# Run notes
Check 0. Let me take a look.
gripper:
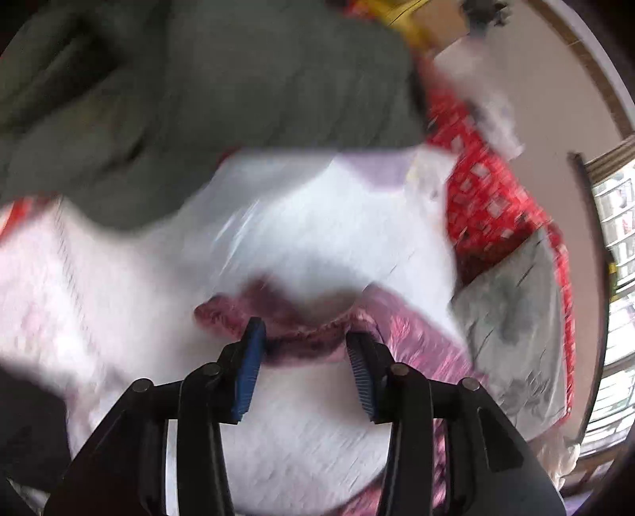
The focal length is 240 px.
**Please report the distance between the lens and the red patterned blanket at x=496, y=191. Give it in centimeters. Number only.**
41.9

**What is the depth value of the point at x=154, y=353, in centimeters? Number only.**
14.9

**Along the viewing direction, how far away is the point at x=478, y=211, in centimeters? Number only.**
44.9

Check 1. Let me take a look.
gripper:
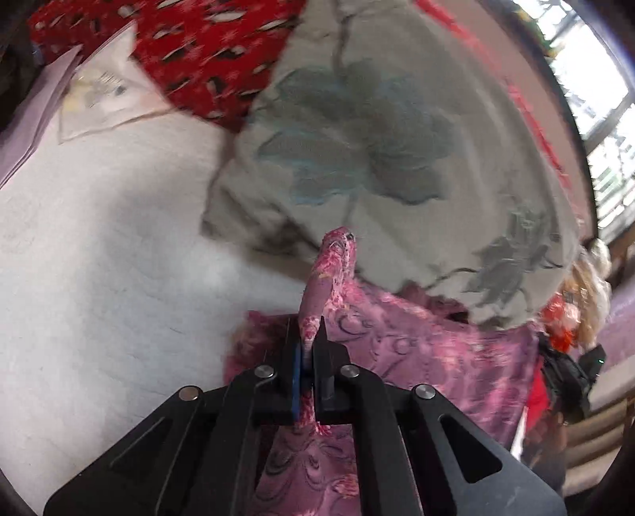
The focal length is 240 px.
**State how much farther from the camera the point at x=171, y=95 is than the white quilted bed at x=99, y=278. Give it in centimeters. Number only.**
9.1

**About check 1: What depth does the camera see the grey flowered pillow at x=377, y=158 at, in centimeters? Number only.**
16.3

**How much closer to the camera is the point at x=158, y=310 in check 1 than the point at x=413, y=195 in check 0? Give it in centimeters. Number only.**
31.2

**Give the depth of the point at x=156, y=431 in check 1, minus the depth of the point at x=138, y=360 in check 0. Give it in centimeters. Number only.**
-9.2

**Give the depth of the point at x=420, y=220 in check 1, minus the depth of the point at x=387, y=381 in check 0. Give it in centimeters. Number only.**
11.8

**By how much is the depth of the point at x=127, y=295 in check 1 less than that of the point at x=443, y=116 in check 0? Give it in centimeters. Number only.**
29.5

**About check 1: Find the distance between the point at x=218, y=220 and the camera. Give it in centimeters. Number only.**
17.4

